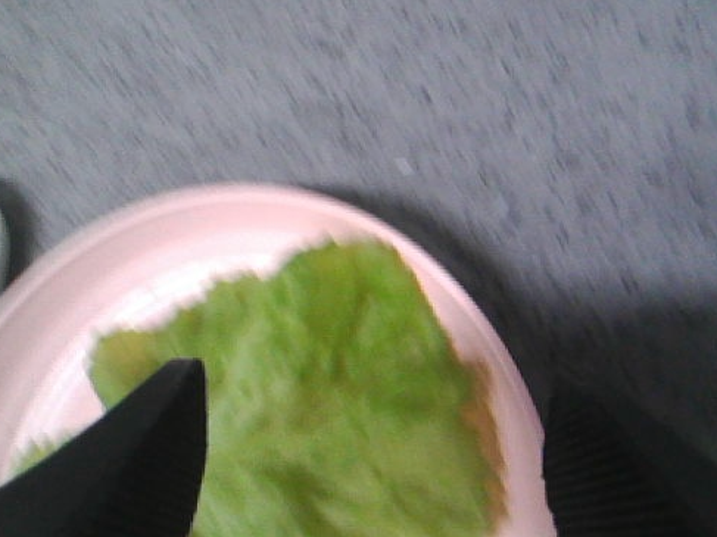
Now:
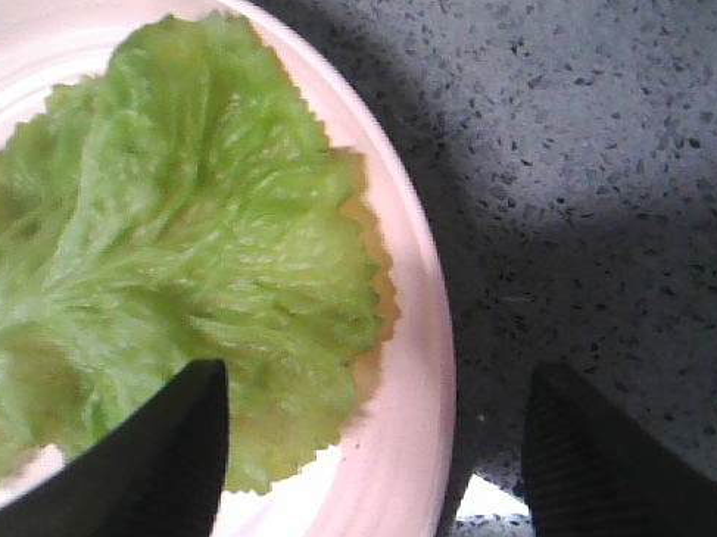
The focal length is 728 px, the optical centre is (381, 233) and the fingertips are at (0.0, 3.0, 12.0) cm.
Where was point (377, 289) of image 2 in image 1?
[489, 491]
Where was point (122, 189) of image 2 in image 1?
[269, 378]
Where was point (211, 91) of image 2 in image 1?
[355, 302]
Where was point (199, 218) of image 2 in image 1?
[329, 406]
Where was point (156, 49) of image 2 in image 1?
[317, 267]
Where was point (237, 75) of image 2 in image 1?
[379, 290]
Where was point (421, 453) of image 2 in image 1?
out of view
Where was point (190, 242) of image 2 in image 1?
[319, 426]
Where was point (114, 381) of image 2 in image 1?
out of view
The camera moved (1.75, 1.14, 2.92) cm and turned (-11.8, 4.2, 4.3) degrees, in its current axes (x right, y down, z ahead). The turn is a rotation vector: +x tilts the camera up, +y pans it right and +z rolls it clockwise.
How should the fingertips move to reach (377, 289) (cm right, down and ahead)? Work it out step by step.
Match in image 1: (489, 491)
Lens distortion: small
With the camera's turn undone = (489, 491) rotated by (11.8, -4.2, -4.3) degrees = (443, 324)
Disparity in x = 443 - 377 = 66 px
Pixels from centre = 443 - 381 = 62 px
Depth = (focal length · move right - pixels from centre · move ahead) / disparity = (728 · 1.75 - 62 · 2.92) / 66 = (1274 - 181.04) / 66 = 1092.96 / 66 = 16.6 cm
Right of the camera = (x - centre x) · depth / focal length = (377 - 381) · 16.6 / 728 = -0.1 cm
Down from the camera = (y - centre y) · depth / focal length = (289 - 233) · 16.6 / 728 = 1.3 cm
From the fingertips = (right, down, depth) - fingertips = (-0.1, 1.3, 16.6) - (0.0, 3.0, 12.0) = (-0.1, -1.7, 4.6) cm
Is that point where the fingertips would close? no
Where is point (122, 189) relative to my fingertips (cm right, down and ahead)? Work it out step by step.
Match in image 1: (269, 378)
Lens distortion: small
With the camera's turn undone = (269, 378) rotated by (11.8, -4.2, -4.3) degrees = (222, 237)
Disparity in x = 222 - 122 = 100 px
Pixels from centre = 222 - 381 = -159 px
Depth = (focal length · move right - pixels from centre · move ahead) / disparity = (728 · 1.75 - (-159) · 2.92) / 100 = (1274 - (-464.28)) / 100 = 1738.28 / 100 = 17.4 cm
Right of the camera = (x - centre x) · depth / focal length = (122 - 381) · 17.4 / 728 = -6.2 cm
Down from the camera = (y - centre y) · depth / focal length = (189 - 233) · 17.4 / 728 = -1.1 cm
From the fingertips = (right, down, depth) - fingertips = (-6.2, -1.1, 17.4) - (0.0, 3.0, 12.0) = (-6.2, -4.1, 5.4) cm
Is that point where the fingertips would close? no
